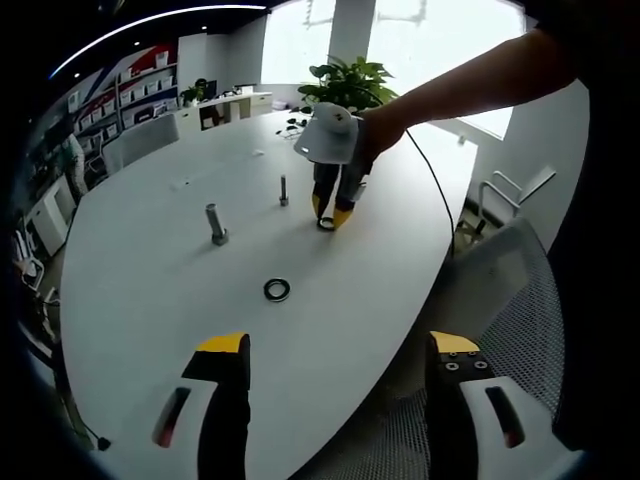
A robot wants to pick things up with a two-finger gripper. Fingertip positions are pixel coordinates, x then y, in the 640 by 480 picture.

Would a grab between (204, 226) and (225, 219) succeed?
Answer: Yes

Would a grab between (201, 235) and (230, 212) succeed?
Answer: Yes

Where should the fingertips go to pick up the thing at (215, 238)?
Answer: [[209, 231], [221, 214]]

